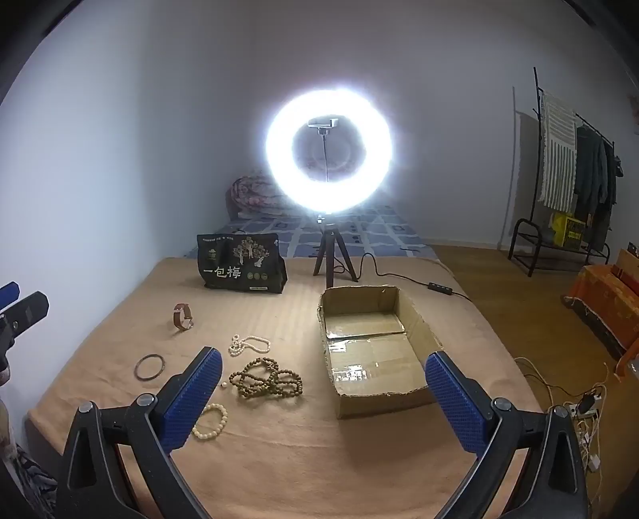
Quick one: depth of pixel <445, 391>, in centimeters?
8.4 cm
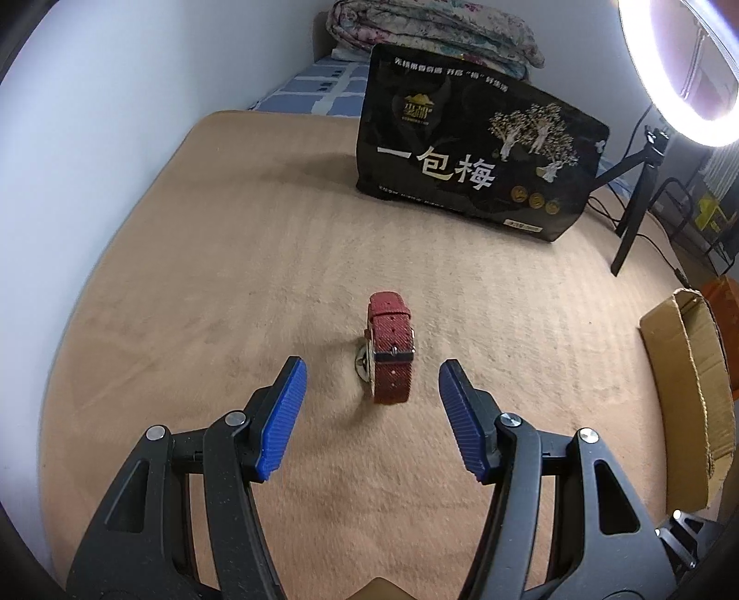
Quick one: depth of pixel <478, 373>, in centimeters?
18.1 cm
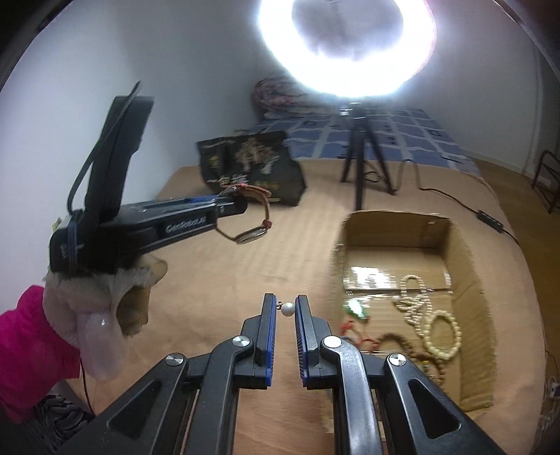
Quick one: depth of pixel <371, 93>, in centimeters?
25.1 cm
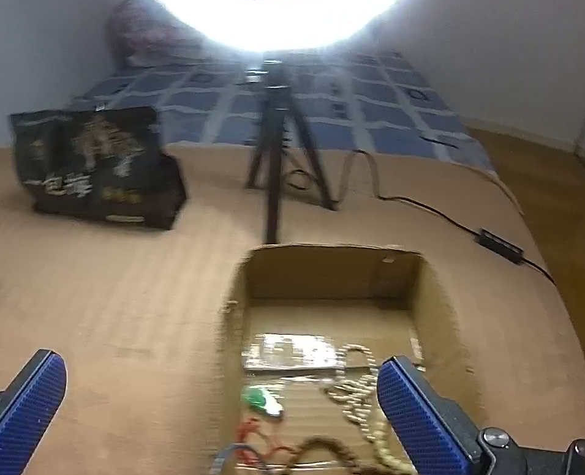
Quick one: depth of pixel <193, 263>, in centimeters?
39.3 cm
